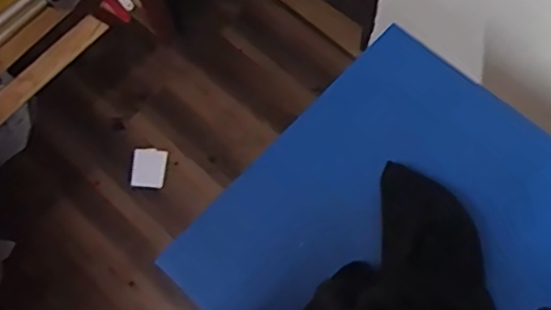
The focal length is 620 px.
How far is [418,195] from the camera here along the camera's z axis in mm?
799

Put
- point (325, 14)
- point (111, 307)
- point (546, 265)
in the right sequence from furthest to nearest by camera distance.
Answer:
point (325, 14), point (111, 307), point (546, 265)

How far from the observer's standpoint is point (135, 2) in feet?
5.265

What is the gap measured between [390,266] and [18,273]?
1144mm

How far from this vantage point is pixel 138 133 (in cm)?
178.6

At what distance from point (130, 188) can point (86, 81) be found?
35.7 centimetres

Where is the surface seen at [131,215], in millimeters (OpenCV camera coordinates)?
(-396, 167, 1698)

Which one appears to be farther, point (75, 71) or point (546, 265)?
point (75, 71)

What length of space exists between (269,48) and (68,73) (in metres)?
0.655

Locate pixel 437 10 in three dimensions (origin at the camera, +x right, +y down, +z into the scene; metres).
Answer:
(0.348, -0.309, 1.317)

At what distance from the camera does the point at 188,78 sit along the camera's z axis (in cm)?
184.4

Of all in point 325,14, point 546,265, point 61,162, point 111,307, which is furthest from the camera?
point 325,14

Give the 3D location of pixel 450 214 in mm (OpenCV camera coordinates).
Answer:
(219, 75, 769)

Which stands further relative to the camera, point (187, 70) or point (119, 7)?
point (187, 70)

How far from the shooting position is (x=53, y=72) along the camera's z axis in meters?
1.543

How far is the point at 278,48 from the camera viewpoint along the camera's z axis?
6.773 feet

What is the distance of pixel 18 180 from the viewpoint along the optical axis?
5.607ft

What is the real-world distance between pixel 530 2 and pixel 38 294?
1.314 meters

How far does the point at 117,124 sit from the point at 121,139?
1.93 inches

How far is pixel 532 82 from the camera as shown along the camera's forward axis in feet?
4.106

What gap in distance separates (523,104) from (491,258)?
598mm

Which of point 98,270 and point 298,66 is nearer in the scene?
point 98,270

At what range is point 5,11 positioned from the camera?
1.542m
